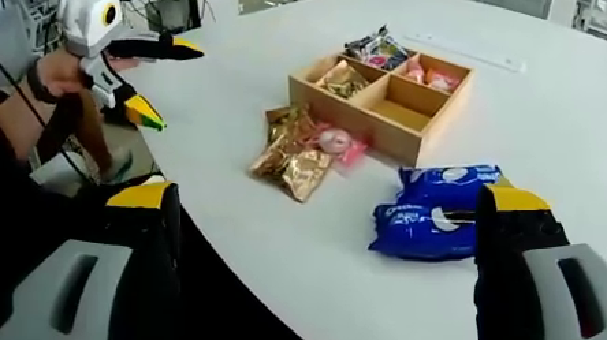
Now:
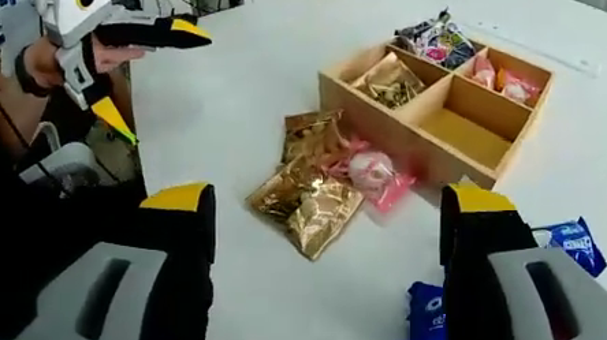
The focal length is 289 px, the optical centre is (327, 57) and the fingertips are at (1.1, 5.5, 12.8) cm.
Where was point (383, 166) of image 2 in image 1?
[342, 137]
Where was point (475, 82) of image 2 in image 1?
[407, 79]
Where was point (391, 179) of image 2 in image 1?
[350, 145]
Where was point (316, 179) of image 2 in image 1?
[297, 150]
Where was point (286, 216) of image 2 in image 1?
[279, 175]
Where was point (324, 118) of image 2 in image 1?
[296, 109]
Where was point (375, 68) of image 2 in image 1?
[331, 72]
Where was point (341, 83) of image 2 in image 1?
[307, 83]
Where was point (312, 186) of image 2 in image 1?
[294, 155]
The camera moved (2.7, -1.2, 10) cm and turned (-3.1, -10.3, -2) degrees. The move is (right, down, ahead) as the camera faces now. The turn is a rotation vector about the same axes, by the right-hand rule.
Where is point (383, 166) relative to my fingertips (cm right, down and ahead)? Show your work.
Same point in image 1: (342, 137)
Lens distortion: too large to triangulate
Depth by eye ≈ 21.5 cm
Right of the camera ≈ 4.4 cm
Down from the camera ≈ 8.6 cm
From the fingertips = (right, down, depth) − fingertips = (4.4, 8.6, 21.5) − (1.1, 5.5, 12.8) = (3.3, 3.1, 8.7) cm
Between the fingers? no
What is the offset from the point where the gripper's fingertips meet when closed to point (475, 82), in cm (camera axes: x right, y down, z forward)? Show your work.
Same point in image 1: (407, 79)
Lens distortion: too large to triangulate
Depth by eye ≈ 26.4 cm
Right of the camera ≈ 14.9 cm
Down from the camera ≈ 2.5 cm
From the fingertips = (right, down, depth) − fingertips = (14.9, 2.5, 26.4) − (1.1, 5.5, 12.8) = (13.8, -3.0, 13.6) cm
Between the fingers? no
